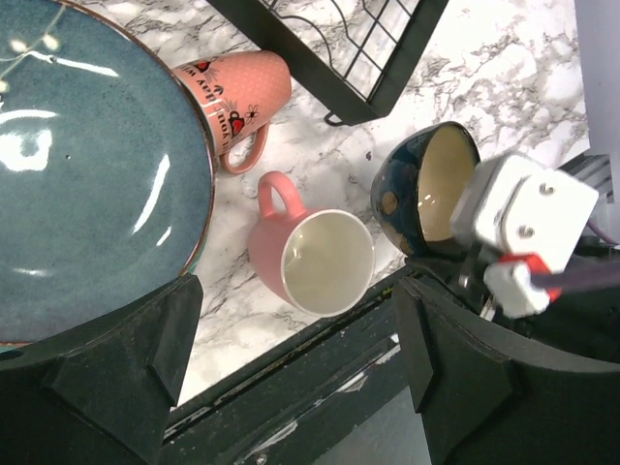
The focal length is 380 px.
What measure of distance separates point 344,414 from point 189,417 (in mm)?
178

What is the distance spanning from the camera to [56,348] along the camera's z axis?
77mm

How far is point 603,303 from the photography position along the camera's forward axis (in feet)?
0.63

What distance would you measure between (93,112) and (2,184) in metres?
0.07

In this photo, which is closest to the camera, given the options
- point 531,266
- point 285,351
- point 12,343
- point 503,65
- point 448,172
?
point 531,266

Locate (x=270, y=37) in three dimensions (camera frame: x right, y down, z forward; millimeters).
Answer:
(-33, -156, 295)

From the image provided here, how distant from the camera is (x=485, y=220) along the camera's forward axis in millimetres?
155

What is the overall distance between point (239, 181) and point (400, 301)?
0.24m

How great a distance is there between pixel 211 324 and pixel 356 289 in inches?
5.57

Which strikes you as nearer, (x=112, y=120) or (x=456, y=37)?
(x=112, y=120)

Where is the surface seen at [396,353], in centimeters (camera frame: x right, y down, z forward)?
(10.3, 14.3, 46.7)

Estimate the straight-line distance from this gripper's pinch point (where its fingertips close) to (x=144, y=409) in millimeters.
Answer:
68

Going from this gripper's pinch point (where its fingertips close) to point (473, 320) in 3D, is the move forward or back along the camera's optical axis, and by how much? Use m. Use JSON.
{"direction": "back", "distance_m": 0.053}

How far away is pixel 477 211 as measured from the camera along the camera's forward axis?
0.518 ft

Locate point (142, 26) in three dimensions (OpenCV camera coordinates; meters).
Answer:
(-0.134, -0.166, 0.296)

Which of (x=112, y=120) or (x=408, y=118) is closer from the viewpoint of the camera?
(x=112, y=120)

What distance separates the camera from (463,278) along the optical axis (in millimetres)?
210

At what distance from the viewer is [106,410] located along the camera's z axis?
0.268 feet

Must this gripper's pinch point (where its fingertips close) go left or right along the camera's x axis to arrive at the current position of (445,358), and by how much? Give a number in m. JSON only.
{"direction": "right", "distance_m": 0.040}

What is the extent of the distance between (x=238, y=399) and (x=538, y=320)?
28.2 centimetres

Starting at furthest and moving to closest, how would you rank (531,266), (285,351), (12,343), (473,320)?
(285,351) > (12,343) > (531,266) > (473,320)

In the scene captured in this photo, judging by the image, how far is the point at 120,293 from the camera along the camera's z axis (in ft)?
0.88

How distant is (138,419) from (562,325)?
8.30 inches

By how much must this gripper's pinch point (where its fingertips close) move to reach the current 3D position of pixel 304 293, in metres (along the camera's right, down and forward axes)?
(0.000, 0.028, 0.168)

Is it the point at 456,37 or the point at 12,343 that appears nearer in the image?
the point at 12,343

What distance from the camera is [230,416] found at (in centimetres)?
37.1

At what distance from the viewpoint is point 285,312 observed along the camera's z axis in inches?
15.28
